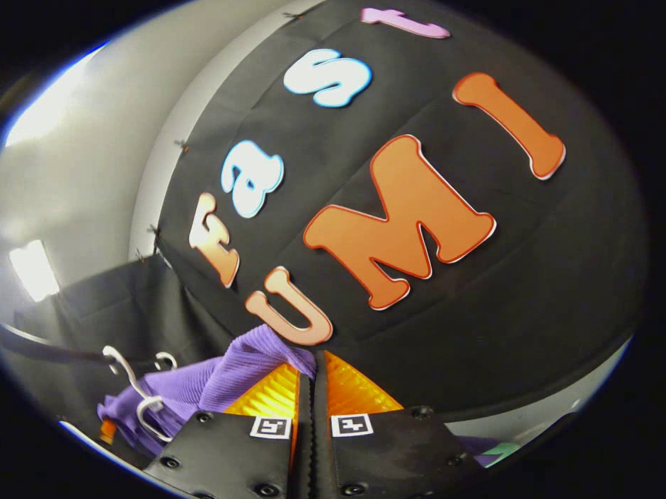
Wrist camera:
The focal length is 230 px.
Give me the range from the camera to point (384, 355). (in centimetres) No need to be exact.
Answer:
63
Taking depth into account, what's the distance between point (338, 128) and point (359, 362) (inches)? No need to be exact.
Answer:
31
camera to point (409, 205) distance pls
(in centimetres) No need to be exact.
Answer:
47
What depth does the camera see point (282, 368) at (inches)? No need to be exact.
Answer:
4
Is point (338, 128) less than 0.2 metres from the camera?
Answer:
no
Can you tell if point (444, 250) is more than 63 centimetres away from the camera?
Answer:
no
